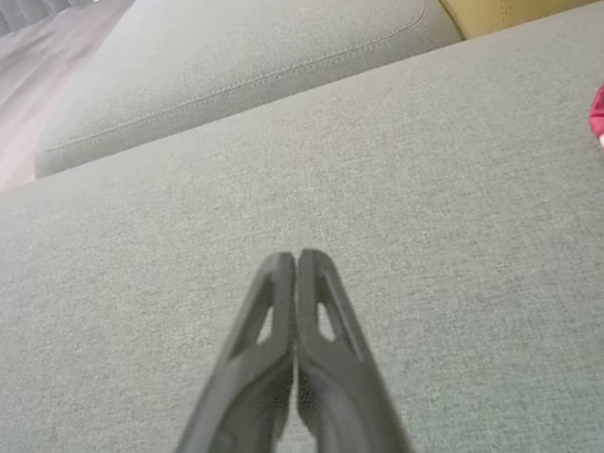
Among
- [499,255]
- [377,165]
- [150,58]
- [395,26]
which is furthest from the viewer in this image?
[150,58]

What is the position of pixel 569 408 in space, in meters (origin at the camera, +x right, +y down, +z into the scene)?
(0.091, 0.062, 0.194)

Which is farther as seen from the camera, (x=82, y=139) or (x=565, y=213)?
(x=82, y=139)

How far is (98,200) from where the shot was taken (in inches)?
16.65

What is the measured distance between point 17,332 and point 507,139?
295 millimetres

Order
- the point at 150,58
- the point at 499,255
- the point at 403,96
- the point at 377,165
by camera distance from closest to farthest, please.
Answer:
the point at 499,255, the point at 377,165, the point at 403,96, the point at 150,58

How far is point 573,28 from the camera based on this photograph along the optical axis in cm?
40.7

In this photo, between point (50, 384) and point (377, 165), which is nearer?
point (50, 384)

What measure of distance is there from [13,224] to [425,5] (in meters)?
0.506

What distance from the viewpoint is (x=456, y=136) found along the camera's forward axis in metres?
0.327

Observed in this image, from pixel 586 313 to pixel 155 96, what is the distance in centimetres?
58.2

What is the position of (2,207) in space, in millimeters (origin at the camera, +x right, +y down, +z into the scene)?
(-263, -17, 492)

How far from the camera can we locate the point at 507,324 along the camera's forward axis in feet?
0.731

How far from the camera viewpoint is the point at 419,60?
0.458 metres

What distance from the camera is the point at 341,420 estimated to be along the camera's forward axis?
0.228ft

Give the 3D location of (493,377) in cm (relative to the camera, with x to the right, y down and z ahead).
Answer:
(7.0, 5.5, 20.9)

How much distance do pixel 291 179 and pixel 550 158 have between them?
0.144 metres

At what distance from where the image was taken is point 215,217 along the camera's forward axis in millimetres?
341

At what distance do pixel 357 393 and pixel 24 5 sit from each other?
4369mm

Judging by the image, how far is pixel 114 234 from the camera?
1.204 ft

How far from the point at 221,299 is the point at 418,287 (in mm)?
97

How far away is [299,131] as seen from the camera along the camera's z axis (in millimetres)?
403

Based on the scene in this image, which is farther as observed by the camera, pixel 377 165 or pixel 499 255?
pixel 377 165
